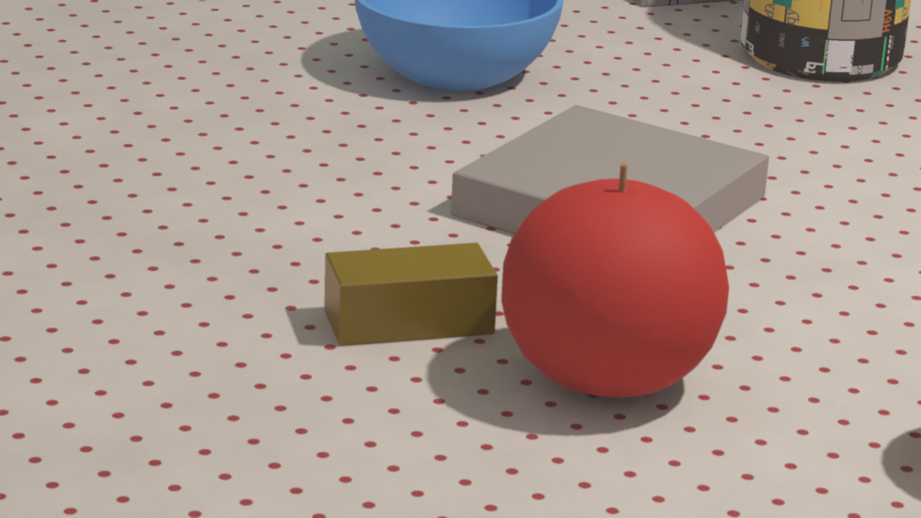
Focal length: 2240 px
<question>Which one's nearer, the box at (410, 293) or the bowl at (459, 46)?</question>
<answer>the box</answer>
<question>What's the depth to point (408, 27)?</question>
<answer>107 centimetres</answer>
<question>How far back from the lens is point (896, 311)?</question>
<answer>90 centimetres</answer>
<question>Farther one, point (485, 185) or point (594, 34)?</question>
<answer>point (594, 34)</answer>
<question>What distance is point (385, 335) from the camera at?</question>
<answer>85 centimetres</answer>
